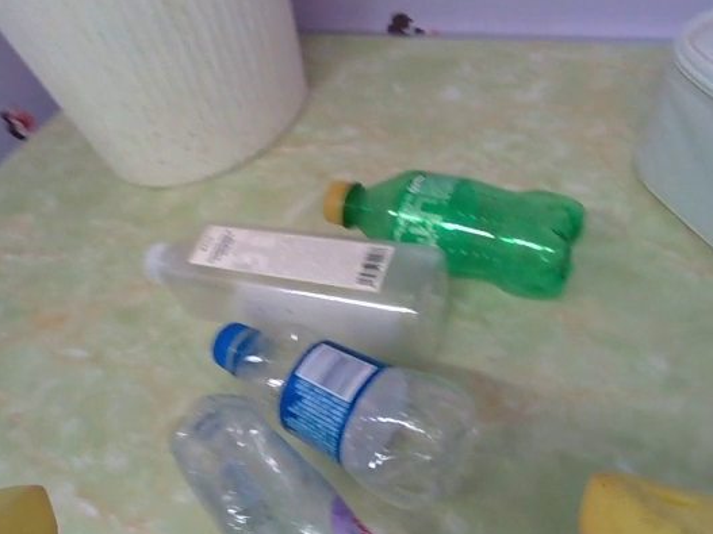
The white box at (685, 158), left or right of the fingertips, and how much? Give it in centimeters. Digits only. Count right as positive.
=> 21.8
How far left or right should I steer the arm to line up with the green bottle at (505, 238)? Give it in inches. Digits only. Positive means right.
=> 4.3
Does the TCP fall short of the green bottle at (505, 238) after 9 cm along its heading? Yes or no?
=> yes
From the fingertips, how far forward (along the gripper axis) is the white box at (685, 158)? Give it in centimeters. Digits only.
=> 24.0
